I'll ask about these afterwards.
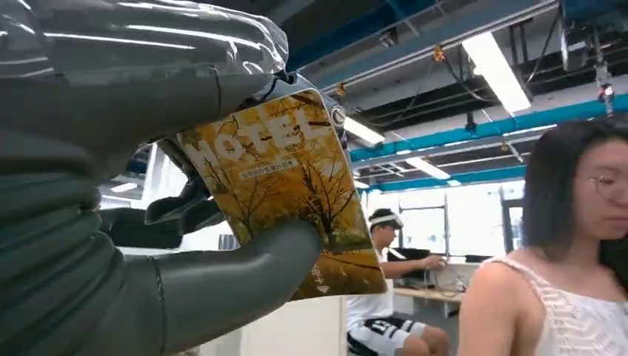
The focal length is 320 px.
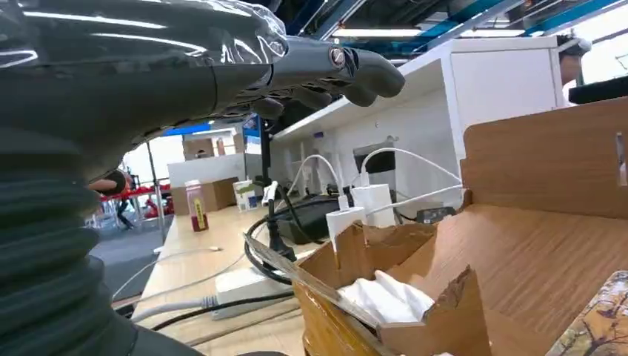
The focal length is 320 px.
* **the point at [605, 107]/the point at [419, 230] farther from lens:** The point at [419, 230].
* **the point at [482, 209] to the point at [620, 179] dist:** 3.4 in.
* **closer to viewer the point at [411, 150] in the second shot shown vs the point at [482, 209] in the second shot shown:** The point at [482, 209] in the second shot shown.
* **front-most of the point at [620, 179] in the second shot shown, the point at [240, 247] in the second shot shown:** The point at [620, 179] in the second shot shown.
